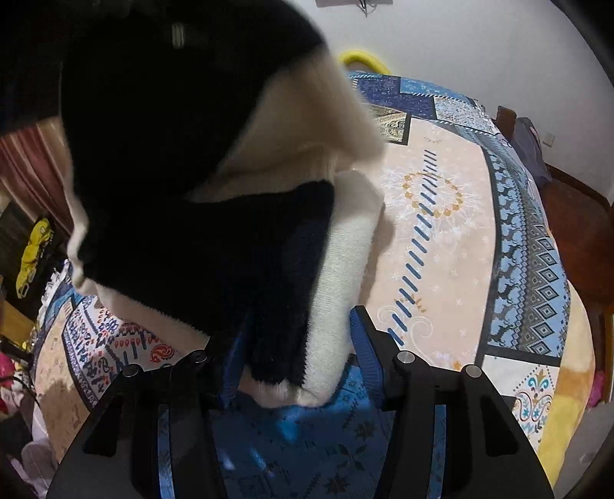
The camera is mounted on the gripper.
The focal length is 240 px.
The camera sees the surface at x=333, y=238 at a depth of 5 inches.
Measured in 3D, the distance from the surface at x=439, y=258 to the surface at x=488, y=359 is 3 inches.
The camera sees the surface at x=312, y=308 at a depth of 4 inches.
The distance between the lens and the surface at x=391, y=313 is 6 inches.
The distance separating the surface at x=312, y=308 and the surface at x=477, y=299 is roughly 5 inches.
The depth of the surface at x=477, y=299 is 5 inches.
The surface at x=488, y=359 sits 4 inches from the camera.
